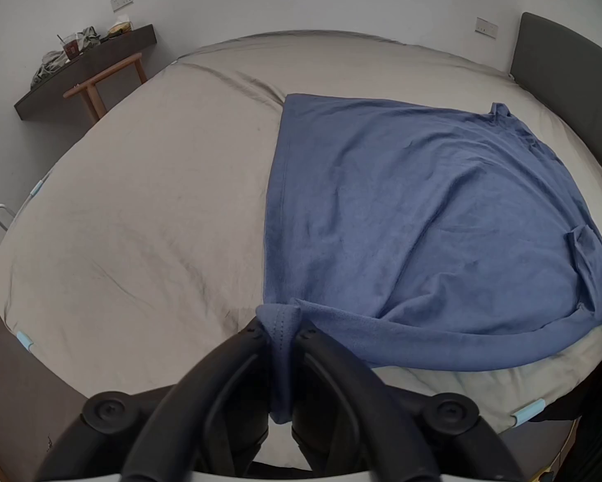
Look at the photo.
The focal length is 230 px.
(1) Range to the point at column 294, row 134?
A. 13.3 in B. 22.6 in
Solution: A
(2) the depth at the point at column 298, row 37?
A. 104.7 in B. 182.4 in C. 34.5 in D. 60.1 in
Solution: C
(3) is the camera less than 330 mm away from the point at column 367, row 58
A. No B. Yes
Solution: A
